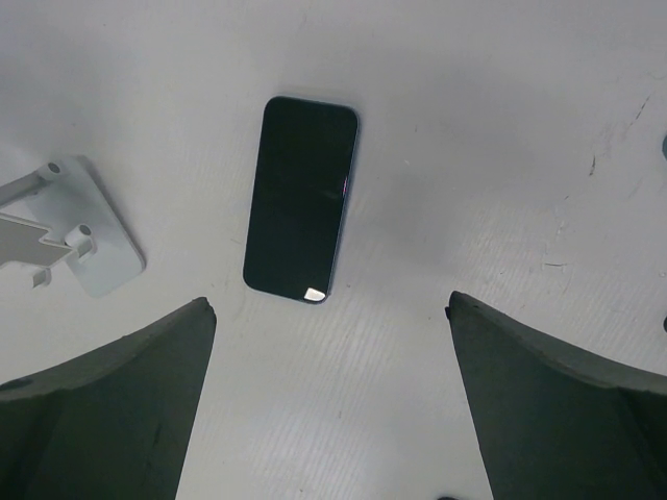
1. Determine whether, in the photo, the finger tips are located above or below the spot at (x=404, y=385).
above
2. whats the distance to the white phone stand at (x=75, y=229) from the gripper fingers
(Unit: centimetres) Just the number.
27.7
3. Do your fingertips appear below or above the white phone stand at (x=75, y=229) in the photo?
below
